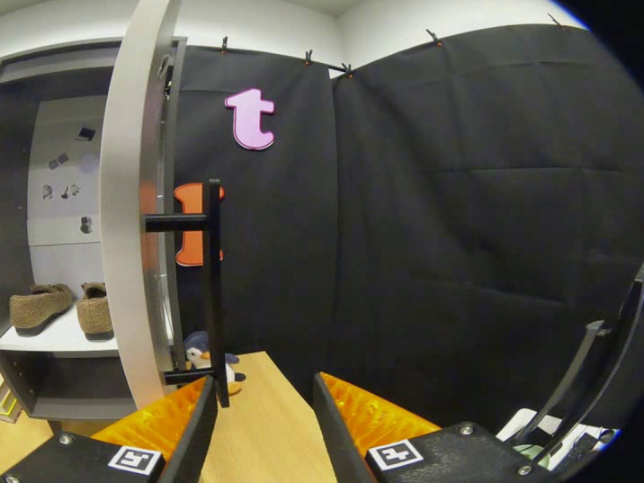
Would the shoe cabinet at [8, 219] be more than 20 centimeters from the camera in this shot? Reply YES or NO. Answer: YES
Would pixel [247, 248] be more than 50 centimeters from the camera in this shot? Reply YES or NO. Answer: YES
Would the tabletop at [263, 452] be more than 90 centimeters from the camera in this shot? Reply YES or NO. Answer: NO
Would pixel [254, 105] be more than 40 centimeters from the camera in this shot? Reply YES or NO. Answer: YES
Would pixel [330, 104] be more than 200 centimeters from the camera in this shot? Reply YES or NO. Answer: NO
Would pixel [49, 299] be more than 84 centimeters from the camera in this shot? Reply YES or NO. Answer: NO
